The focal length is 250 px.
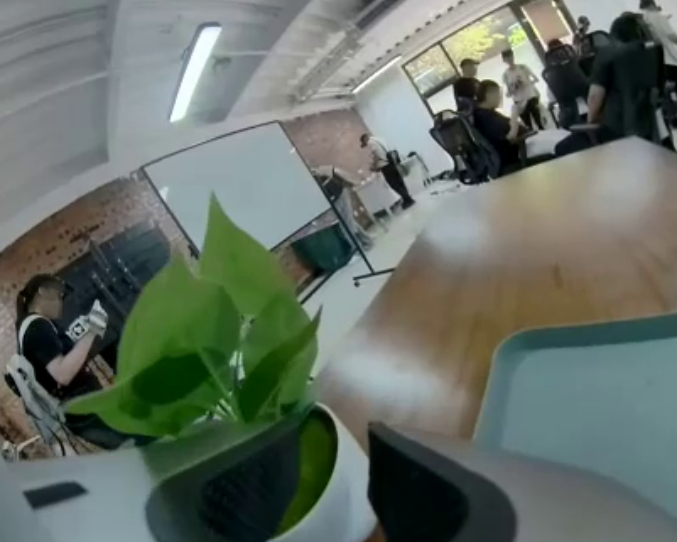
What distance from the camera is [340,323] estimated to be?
221.5cm

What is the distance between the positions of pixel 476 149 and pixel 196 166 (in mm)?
2356

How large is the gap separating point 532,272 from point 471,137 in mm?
2363

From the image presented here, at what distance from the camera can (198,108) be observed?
2.91 m

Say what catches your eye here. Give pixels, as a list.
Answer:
- tray (660, 404)
- small white pot (316, 510)

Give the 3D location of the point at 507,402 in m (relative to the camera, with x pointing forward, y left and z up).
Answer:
(0.159, -0.129, -0.098)

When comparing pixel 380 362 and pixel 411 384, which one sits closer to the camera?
pixel 411 384

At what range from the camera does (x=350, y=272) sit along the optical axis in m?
3.21

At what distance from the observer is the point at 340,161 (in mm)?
4626

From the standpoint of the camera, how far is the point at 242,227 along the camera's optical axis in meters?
1.66

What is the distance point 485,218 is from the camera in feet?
1.53

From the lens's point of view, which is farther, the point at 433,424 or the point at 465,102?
the point at 465,102

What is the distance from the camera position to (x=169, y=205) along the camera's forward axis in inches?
54.09

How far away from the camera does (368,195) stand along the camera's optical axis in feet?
15.45

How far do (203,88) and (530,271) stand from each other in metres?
3.74

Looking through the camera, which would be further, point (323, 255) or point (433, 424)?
point (323, 255)

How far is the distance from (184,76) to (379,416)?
2756 mm

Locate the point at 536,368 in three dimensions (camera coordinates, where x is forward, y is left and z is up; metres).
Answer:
(0.169, -0.162, -0.078)
